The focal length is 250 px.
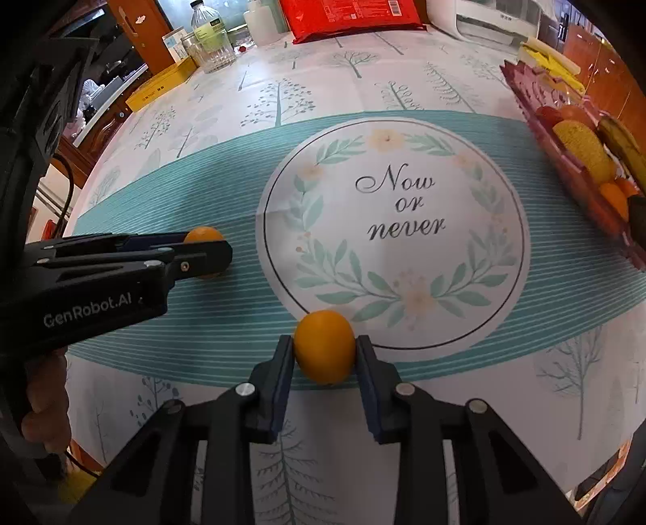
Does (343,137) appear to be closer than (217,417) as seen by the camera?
No

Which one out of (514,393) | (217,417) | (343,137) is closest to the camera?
(217,417)

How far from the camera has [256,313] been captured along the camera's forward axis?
0.15 metres

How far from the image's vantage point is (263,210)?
0.574ft

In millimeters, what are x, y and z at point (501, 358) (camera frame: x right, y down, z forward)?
(106, 48, 114)

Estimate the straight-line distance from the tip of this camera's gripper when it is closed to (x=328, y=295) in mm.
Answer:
31

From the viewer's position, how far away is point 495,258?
134 millimetres

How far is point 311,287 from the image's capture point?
0.15 metres

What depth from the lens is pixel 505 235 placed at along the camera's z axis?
0.14m

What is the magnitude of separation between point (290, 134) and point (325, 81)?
0.387 ft

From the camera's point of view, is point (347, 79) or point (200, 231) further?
point (347, 79)

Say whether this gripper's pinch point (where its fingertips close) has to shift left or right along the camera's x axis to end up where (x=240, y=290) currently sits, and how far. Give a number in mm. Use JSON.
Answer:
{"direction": "left", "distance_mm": 57}

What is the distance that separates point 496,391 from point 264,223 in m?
0.19

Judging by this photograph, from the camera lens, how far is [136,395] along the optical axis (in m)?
0.14

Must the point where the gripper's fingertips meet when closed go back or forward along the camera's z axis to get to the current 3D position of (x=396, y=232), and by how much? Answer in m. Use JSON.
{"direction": "forward", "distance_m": 0.023}

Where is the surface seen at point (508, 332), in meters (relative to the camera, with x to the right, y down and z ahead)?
(0.114, 0.034, 0.118)

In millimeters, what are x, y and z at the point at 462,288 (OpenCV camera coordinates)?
(84, 6, 133)

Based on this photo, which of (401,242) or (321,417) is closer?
(321,417)

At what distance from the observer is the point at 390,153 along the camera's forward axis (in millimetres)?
175

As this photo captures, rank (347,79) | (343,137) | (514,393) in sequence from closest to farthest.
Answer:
(514,393) < (343,137) < (347,79)

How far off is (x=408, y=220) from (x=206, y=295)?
14.8 cm

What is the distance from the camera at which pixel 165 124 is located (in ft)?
0.93

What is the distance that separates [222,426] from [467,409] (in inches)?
3.11

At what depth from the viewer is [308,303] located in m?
0.15

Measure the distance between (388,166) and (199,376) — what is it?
20.4 centimetres

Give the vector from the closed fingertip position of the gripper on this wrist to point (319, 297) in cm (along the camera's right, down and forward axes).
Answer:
(-0.4, -2.5, 1.7)

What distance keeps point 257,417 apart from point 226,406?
0.01 meters
